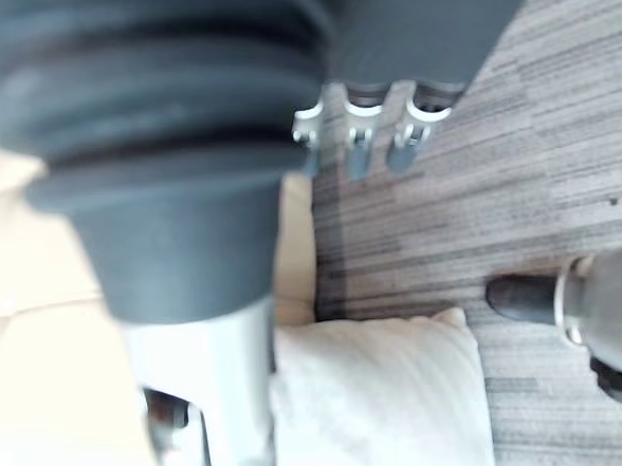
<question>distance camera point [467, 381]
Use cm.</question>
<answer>It's roughly 41.8 centimetres from the lens.</answer>
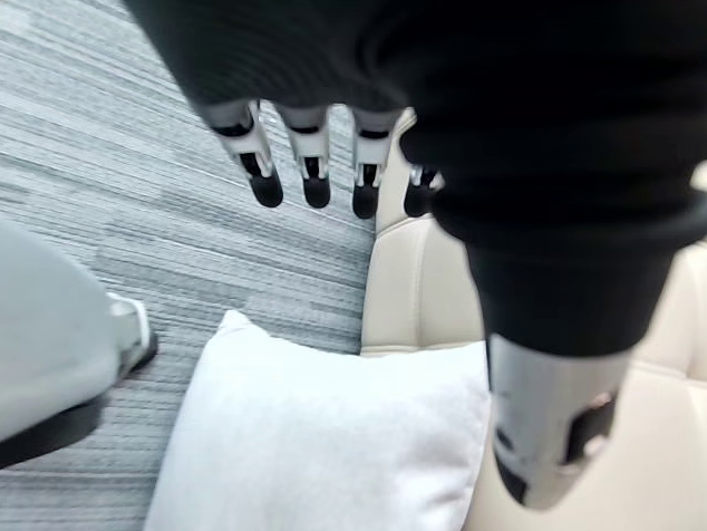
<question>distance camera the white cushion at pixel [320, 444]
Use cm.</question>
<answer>It's roughly 28.2 centimetres from the lens.</answer>
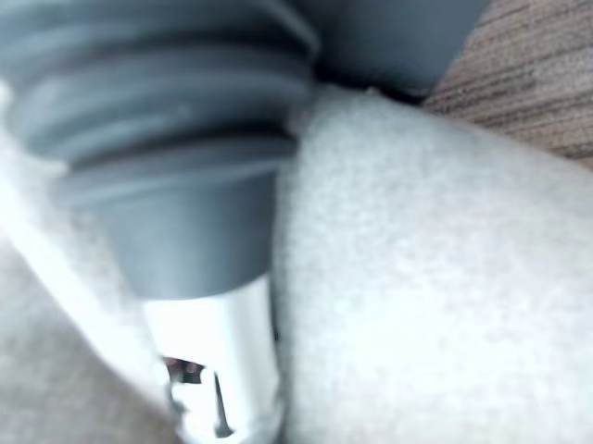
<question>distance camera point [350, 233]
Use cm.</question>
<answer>It's roughly 7.5 centimetres from the lens.</answer>
